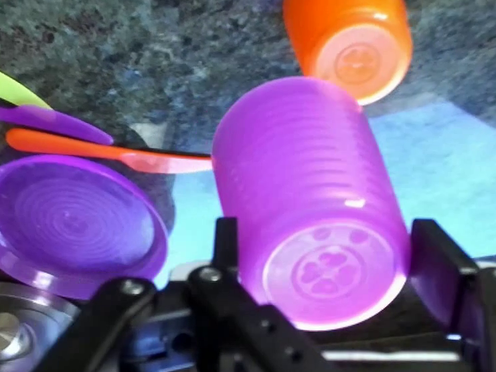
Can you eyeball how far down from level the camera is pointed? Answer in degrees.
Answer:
49°
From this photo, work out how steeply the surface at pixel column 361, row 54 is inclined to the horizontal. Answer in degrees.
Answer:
0°
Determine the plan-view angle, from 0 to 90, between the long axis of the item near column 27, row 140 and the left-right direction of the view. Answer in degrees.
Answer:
11°
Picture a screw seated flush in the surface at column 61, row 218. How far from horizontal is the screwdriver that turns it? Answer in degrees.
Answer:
89°
